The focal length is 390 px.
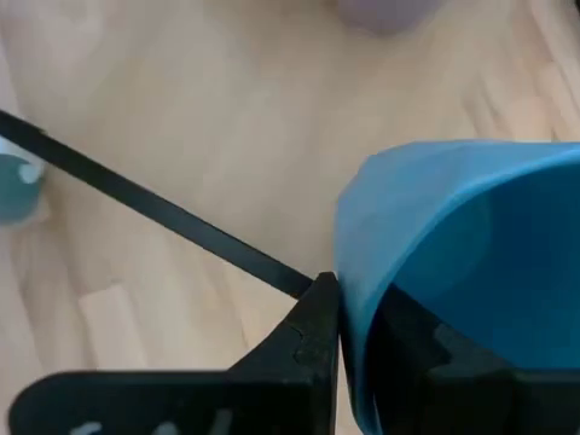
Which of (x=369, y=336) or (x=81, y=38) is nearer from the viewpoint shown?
(x=369, y=336)

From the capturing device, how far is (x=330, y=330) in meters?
0.071

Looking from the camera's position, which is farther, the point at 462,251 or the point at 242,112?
the point at 242,112

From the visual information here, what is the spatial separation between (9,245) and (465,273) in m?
0.400

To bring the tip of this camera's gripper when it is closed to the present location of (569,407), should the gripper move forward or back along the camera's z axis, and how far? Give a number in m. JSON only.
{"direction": "back", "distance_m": 0.074}

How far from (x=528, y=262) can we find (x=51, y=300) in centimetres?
38.7

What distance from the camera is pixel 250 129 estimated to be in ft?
0.711

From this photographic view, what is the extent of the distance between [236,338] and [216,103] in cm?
21.5

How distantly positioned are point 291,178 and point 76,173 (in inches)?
4.04

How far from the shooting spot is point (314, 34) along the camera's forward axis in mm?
219

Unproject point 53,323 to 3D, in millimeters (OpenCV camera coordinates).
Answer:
(-213, 96, 366)

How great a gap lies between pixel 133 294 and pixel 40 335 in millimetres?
92

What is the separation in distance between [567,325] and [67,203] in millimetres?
395

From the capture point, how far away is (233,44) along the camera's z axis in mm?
222

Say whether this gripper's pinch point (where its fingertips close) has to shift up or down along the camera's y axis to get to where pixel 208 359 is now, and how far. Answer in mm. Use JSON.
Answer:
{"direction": "down", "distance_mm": 106}

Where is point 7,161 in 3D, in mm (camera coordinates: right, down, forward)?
(-228, -46, 332)

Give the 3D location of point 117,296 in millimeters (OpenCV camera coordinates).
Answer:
(-155, 72, 364)

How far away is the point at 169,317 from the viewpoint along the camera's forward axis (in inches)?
14.08

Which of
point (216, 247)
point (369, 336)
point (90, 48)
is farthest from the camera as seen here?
point (90, 48)

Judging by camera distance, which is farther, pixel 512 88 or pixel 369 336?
pixel 512 88

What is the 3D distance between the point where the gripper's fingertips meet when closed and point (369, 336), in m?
0.027

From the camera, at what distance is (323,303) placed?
0.272 ft

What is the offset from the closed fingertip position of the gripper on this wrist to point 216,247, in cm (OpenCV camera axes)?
(-5.1, -0.6, 7.2)

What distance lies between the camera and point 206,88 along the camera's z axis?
221 millimetres

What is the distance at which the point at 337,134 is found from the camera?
0.213m

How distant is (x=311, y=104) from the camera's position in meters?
0.216

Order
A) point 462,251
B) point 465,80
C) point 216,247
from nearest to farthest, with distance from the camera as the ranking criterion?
point 462,251 < point 216,247 < point 465,80
